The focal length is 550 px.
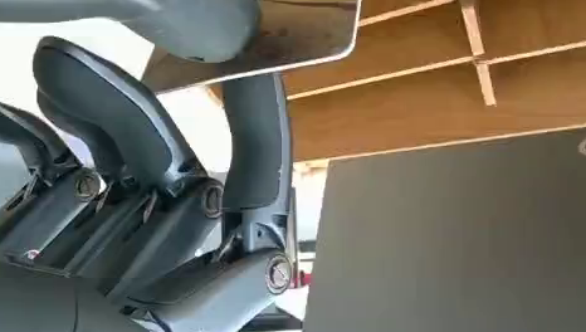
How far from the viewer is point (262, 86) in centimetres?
13.7

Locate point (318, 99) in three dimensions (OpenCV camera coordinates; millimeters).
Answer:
(11, -30, 253)

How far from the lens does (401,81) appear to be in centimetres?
23.7

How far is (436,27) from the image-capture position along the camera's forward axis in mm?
204

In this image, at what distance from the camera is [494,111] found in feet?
0.71

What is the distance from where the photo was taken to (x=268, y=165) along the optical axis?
13.8 centimetres

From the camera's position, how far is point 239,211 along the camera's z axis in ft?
0.45

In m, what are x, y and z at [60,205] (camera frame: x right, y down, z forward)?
(-0.068, 0.012, 0.153)

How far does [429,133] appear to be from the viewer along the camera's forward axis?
226mm

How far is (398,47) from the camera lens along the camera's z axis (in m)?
0.21

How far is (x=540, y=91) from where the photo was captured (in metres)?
0.21
